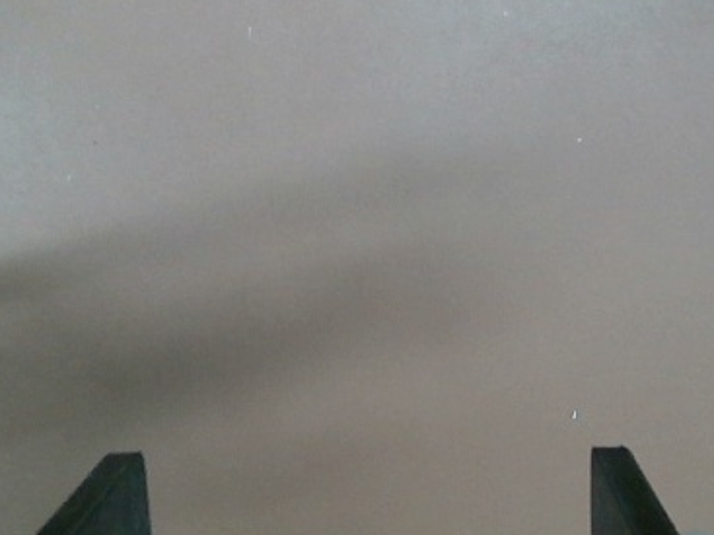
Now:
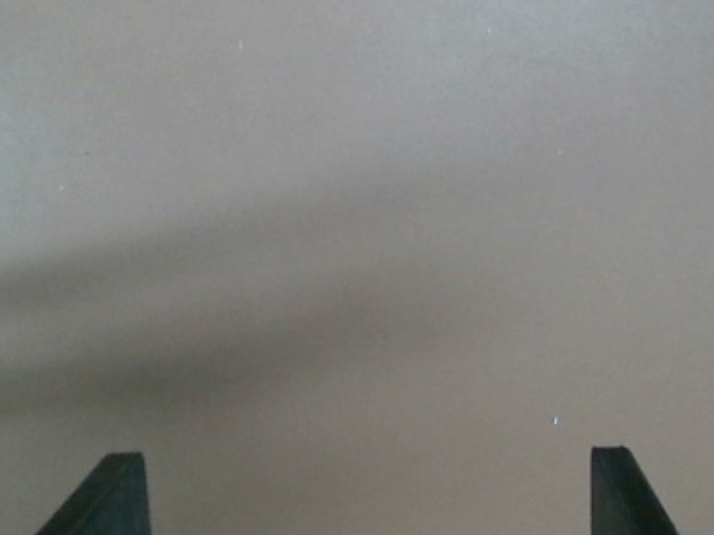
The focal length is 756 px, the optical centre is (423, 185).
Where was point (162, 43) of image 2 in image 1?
[169, 29]
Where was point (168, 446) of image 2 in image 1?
[180, 439]
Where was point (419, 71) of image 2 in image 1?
[433, 56]
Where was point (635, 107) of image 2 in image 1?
[657, 93]
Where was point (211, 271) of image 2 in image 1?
[221, 262]
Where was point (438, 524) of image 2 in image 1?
[455, 519]
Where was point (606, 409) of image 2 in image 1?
[626, 403]
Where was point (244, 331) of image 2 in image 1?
[255, 323]
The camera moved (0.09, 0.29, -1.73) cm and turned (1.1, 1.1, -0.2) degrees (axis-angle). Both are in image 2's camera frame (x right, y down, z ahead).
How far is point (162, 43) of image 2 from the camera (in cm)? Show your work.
Match in image 1: (169, 29)
Lens distortion: small
Without the rotation = (169, 29) rotated by (-1.1, -1.1, 0.2) degrees = (154, 42)
Shift in x = 154 - 162 = -8 px, too small to triangulate
Depth ≈ 59.2 cm
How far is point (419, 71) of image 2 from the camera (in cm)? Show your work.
Match in image 1: (433, 56)
Lens distortion: small
Without the rotation = (433, 56) rotated by (-1.1, -1.1, 0.2) degrees = (419, 71)
Shift in x = 419 - 419 = 0 px, too small to triangulate
Depth ≈ 59.1 cm
